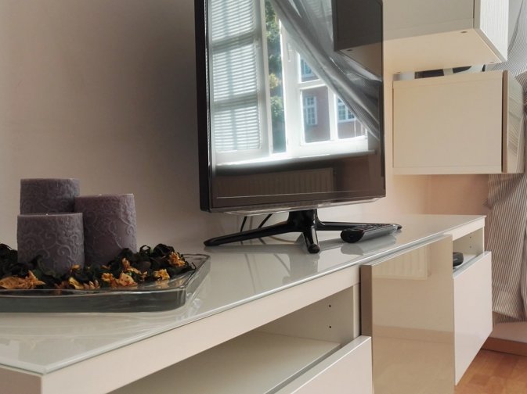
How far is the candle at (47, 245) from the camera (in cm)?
56.9
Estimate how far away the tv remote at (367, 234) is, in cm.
112.6
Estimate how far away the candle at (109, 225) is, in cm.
61.9
